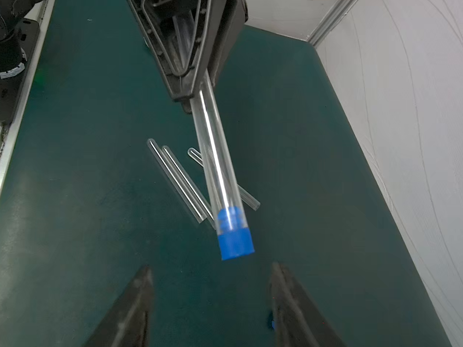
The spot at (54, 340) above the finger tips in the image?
no
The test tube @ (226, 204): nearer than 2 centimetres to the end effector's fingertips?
no
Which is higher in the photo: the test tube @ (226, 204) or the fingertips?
the test tube @ (226, 204)
